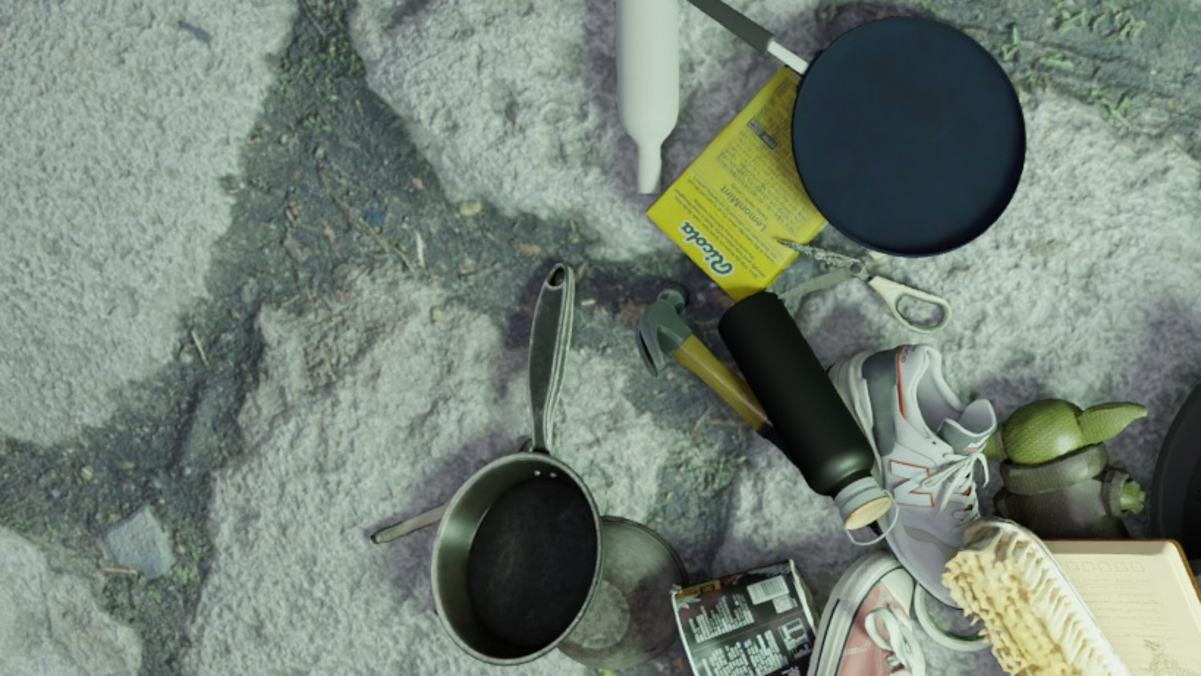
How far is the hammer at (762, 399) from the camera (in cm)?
116.0
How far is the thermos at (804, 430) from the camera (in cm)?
111.2
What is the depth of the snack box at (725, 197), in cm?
114.7
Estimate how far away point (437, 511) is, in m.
1.244
